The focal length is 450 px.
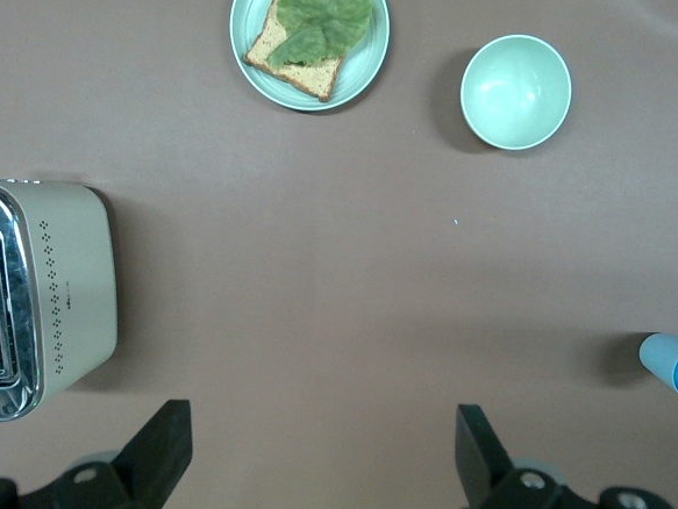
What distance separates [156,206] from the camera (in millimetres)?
619

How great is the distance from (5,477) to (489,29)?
93.1 centimetres

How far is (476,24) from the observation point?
579mm

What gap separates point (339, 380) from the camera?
0.644 m

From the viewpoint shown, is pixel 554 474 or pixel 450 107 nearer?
pixel 450 107

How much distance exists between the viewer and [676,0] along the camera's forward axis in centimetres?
56.9

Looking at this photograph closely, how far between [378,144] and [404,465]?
0.464 m

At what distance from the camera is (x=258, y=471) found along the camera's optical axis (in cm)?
66.4

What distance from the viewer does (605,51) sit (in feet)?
1.900

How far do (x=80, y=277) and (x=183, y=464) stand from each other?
0.466 m

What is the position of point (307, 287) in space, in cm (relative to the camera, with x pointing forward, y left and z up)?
(62.8, 4.3, -4.6)

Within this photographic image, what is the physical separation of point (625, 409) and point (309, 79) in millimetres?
642

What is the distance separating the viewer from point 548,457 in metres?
0.652

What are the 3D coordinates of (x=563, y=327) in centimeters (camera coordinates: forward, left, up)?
(62.7, -31.9, -10.3)

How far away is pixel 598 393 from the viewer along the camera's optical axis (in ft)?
2.091

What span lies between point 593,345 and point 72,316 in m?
0.680

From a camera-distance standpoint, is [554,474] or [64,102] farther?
[554,474]

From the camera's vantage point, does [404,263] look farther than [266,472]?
No

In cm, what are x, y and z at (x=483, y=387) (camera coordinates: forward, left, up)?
(64.0, -20.8, -19.2)

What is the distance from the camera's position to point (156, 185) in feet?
2.018

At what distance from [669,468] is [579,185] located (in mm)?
448
